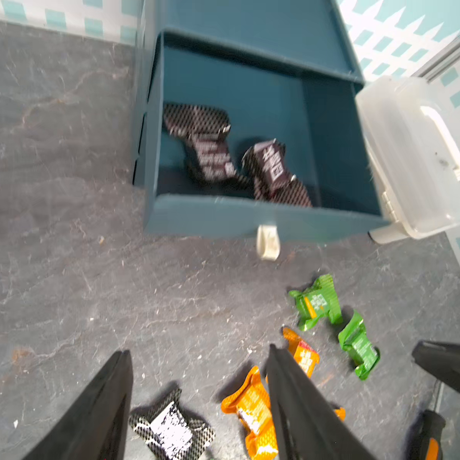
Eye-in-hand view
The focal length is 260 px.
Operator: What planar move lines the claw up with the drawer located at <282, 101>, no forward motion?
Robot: 98 millimetres right, then 72 millimetres up
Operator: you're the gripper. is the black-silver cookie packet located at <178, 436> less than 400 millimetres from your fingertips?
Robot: yes
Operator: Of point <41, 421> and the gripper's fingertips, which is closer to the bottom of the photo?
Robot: point <41, 421>
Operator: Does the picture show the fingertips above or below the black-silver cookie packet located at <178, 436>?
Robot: above
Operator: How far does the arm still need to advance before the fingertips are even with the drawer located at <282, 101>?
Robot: 253 millimetres
